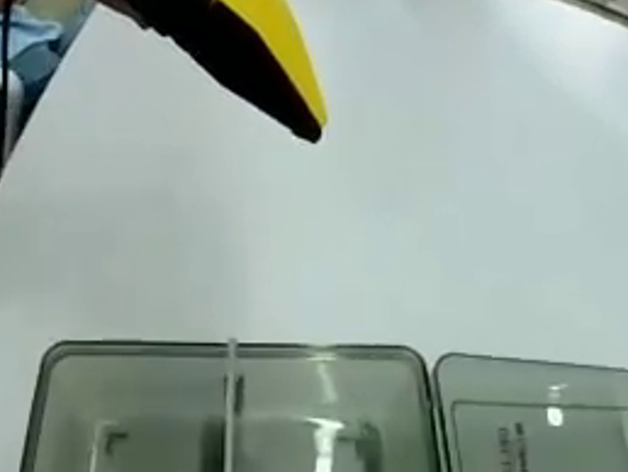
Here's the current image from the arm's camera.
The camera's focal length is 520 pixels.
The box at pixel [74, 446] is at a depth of 6 inches.
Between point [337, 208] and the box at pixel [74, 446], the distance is 7 inches.
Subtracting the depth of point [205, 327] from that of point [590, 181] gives 5 inches.
